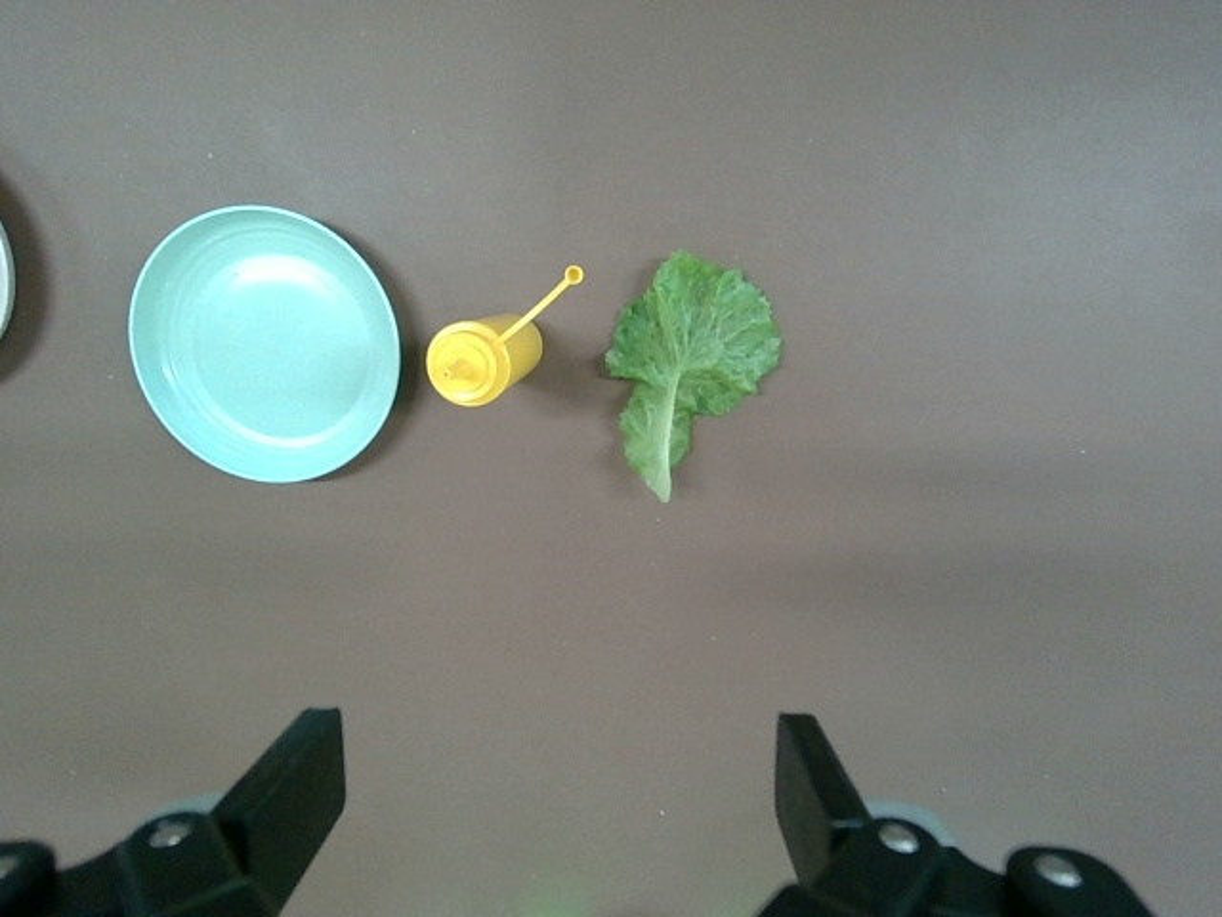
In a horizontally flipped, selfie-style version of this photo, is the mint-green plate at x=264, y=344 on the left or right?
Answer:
right
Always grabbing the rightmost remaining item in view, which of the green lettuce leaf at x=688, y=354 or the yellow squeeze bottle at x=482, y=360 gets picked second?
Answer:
the yellow squeeze bottle
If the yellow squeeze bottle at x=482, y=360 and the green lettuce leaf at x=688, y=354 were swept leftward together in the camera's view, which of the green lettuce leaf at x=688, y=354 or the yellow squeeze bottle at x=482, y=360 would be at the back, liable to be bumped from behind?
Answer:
the green lettuce leaf
